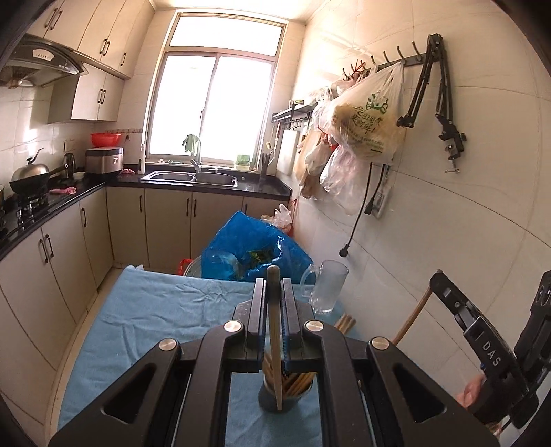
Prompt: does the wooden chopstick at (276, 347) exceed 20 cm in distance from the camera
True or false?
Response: False

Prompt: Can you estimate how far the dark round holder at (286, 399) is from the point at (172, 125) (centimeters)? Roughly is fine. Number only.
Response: 220

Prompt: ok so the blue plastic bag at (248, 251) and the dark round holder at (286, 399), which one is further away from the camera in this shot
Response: blue plastic bag

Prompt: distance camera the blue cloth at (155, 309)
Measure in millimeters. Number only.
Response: 459

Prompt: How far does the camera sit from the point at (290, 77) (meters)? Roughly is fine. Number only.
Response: 1.65

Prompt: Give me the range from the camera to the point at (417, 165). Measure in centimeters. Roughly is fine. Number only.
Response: 49

